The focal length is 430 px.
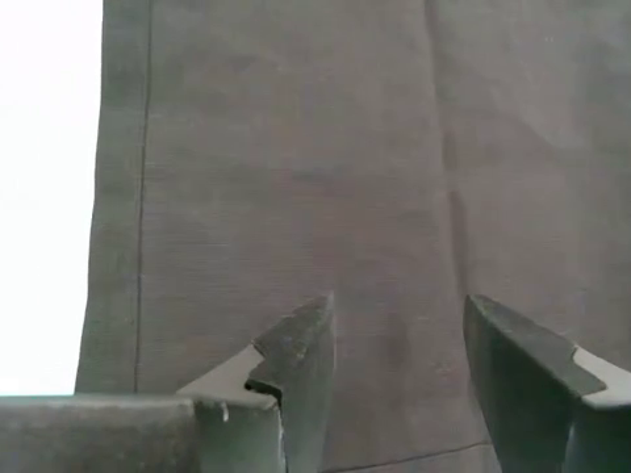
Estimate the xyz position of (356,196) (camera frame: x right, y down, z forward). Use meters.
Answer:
(0.015, -0.014, 0.149)

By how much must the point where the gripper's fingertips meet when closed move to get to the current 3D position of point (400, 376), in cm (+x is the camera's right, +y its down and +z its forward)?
(0.6, 2.7, 2.9)

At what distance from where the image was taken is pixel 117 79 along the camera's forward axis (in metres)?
0.146

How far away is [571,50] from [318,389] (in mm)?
196

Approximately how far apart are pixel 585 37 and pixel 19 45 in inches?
9.05

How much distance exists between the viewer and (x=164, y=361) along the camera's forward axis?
0.416 ft

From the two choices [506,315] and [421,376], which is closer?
[506,315]

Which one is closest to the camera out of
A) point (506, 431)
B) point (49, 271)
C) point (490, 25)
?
point (506, 431)

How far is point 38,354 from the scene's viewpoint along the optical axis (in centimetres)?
12.4

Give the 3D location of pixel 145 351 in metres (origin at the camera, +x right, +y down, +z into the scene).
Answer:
(-0.048, 0.033, 0.127)

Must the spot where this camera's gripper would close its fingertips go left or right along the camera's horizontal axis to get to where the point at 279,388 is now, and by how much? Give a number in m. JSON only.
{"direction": "left", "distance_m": 0.027}

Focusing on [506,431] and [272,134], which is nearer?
[506,431]

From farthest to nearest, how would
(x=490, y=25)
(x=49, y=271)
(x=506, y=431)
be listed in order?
(x=490, y=25) → (x=49, y=271) → (x=506, y=431)

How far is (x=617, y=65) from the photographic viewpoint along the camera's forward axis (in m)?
0.191

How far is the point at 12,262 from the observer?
129 mm

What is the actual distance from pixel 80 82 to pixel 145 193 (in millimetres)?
43

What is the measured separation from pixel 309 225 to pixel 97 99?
0.079 metres

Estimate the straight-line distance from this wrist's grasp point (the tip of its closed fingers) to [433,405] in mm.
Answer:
49

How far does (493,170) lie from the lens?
16.3 cm

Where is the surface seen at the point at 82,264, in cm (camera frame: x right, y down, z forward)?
(-6.8, 0.8, 13.1)

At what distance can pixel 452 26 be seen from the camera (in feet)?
0.578

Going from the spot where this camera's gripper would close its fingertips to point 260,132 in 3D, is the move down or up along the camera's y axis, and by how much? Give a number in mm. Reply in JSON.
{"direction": "up", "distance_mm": 55}

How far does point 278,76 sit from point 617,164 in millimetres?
150

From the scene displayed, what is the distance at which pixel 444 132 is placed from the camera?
6.41 inches

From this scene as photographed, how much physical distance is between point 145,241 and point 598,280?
167mm

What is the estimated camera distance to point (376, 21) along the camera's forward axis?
0.169m

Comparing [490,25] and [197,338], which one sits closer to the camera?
[197,338]
